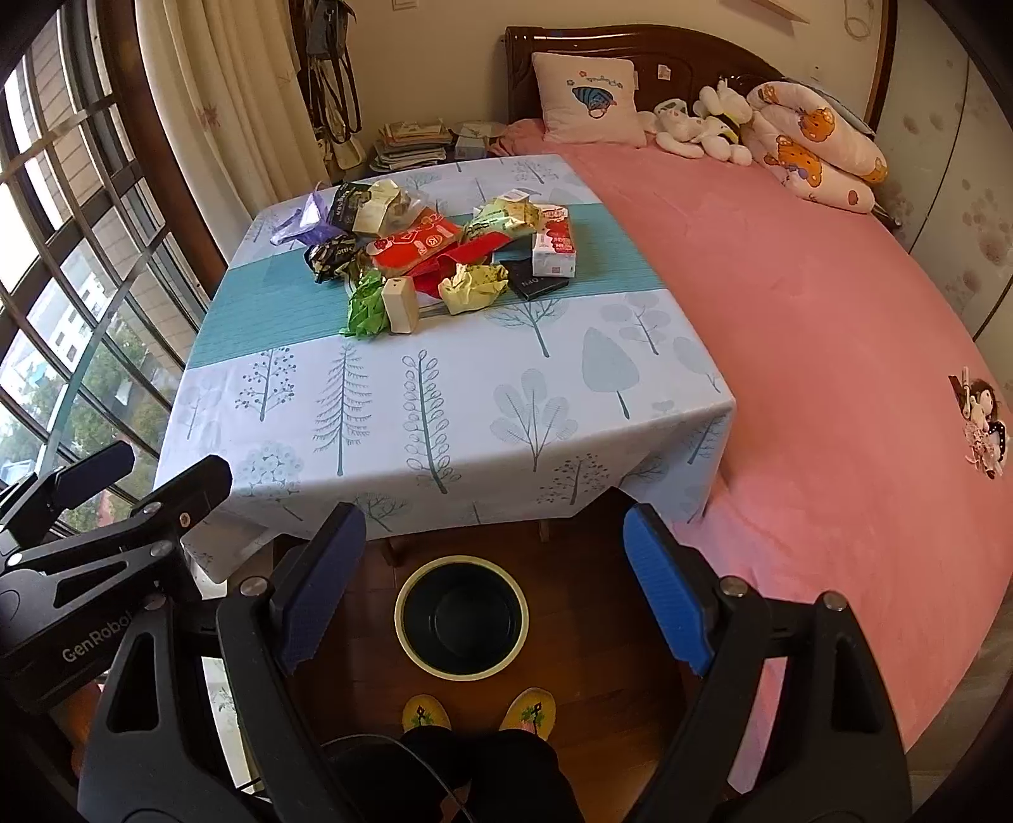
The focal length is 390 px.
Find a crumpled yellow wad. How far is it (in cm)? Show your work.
Location: (472, 287)
Edges: (438, 293), (507, 279)
Span in pixels = √((507 - 438)² + (293 - 279)²) = 70 px
True span ≈ 8.6 cm
Distance from the camera = focal length × true span / span in pixels = 390 × 8.6 / 70 = 47.9 cm
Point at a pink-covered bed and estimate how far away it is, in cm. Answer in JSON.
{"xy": [822, 330], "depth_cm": 65.8}
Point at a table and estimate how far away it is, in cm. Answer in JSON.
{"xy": [412, 418], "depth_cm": 39.1}
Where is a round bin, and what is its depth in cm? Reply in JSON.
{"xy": [461, 618], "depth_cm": 79.2}
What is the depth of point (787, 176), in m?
1.13
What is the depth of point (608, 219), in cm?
59.8
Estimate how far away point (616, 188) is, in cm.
93.9
